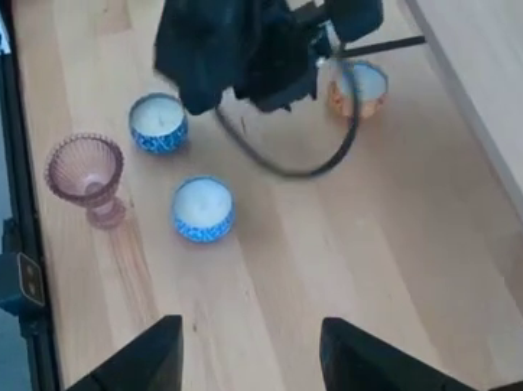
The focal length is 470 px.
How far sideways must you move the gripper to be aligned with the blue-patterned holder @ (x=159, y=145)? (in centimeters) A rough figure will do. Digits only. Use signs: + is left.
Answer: +7
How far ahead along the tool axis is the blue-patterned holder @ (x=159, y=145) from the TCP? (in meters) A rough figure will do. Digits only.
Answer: 0.40
